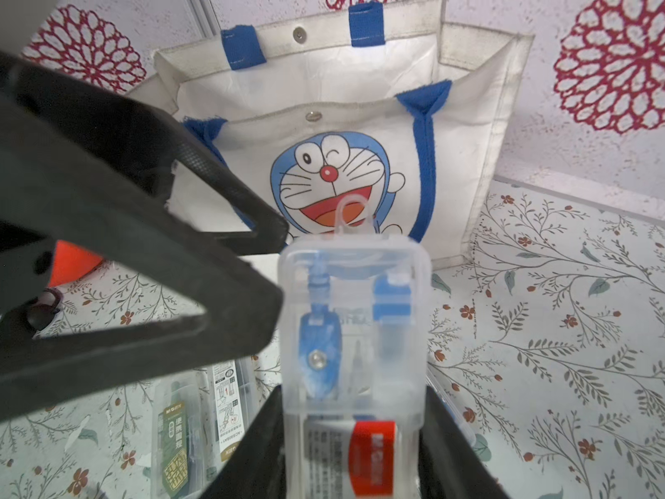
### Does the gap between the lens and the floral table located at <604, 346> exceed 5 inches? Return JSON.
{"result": true}

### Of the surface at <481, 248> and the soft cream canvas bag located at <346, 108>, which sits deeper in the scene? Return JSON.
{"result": "surface at <481, 248>"}

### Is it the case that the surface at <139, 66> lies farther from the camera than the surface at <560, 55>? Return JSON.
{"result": true}

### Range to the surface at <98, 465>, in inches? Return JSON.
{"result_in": 11.8}

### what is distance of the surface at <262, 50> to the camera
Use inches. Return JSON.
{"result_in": 12.4}

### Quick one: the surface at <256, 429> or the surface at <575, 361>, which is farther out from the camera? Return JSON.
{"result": "surface at <575, 361>"}

